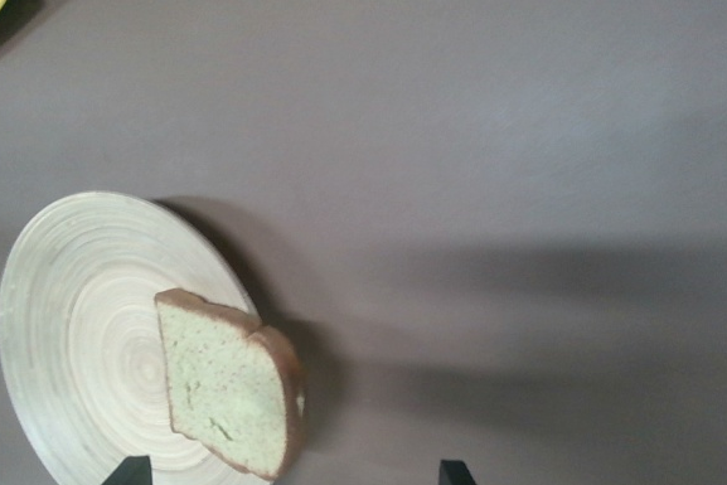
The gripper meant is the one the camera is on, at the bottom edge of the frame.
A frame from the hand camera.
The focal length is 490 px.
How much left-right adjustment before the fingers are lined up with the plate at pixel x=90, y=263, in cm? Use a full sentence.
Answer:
I need to move sideways to line up with the plate at pixel x=90, y=263, and the move is 19.0 cm to the left.
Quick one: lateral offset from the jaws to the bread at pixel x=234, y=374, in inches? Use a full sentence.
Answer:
The arm's lateral step to align the jaws with the bread at pixel x=234, y=374 is 2.0 in to the left.
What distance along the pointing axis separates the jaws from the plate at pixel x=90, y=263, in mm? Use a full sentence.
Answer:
The gripper's remaining advance to be level with the plate at pixel x=90, y=263 is 253 mm.
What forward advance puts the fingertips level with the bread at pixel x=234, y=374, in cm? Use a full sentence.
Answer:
In the gripper's forward direction, the gap from the tips to the bread at pixel x=234, y=374 measures 15.8 cm.
